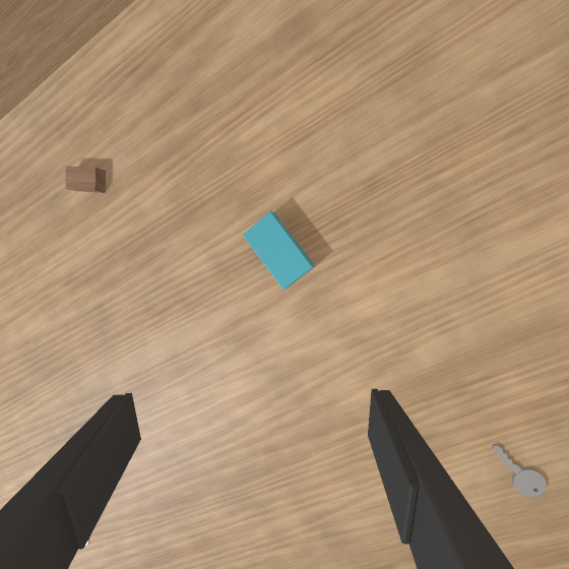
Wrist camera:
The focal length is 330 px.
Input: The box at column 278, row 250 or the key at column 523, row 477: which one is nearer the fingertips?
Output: box
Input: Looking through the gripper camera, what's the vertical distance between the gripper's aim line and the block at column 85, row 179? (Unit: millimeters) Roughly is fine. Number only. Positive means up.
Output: 56
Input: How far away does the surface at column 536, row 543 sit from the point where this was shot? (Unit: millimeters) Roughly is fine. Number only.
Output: 315
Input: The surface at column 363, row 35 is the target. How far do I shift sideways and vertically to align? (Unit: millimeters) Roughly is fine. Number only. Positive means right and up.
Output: 83, 185
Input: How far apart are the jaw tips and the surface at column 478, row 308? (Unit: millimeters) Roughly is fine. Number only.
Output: 283
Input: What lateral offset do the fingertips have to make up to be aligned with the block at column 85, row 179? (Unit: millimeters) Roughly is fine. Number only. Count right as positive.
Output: -215
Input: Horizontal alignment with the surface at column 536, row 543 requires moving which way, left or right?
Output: right
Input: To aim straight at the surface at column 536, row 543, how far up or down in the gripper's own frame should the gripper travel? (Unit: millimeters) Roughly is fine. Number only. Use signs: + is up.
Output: -268
